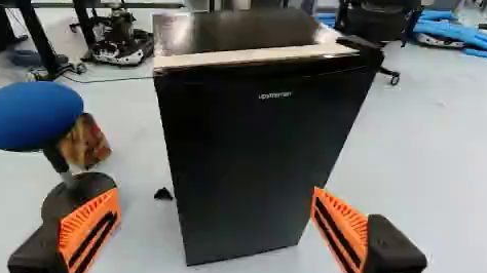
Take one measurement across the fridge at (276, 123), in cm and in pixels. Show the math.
Actual span ≈ 45.1 cm
Endpoints: (165, 142), (360, 109)
Apparent span = √((360 − 165)² + (142 − 109)²) = 198 px
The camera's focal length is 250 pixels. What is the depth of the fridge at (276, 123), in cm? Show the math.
Depth = focal length × actual span / apparent span = 250 × 45.1 / 198 = 56.9 cm
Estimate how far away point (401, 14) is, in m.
1.777
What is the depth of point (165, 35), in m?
0.585
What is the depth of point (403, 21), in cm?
180.9
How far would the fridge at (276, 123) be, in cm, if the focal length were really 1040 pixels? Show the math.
Depth = focal length × actual span / apparent span = 1040 × 45.1 / 198 = 236.9 cm
